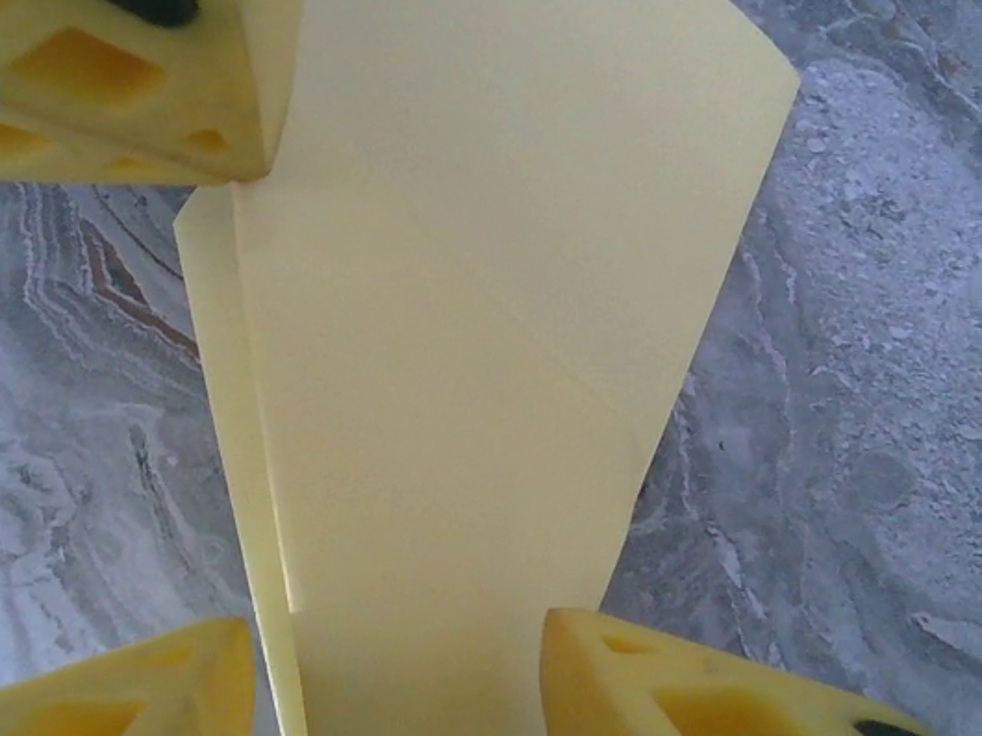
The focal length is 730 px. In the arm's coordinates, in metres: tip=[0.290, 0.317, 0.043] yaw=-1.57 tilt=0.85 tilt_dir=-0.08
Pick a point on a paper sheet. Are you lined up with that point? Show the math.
Paper sheet: at (477, 254)
Where the gripper would land, going straight down: (393, 652)
Gap right in the image ≈ 0.015 m
Gap up in the image ≈ 0.063 m
Image right, in the arm's axes = (cos(yaw), sin(yaw)) = (cos(-1.57), sin(-1.57)) = (0.001, -1.000)
Image up, in the arm's axes = (-sin(yaw), cos(yaw)) = (1.000, 0.001)
Move = gap right * image right + gap up * image up = 0.015 * (0.001, -1.000) + 0.063 * (1.000, 0.001) = (0.063, -0.015) m
Goal = tip + move = (0.290, 0.317) + (0.063, -0.015) = (0.353, 0.302) m
Distance to move = sqrt(0.063^2 + (-0.015)^2) = 0.065 m
Lined up (within 0.02 m)? 0.065 >= 0.02, so no
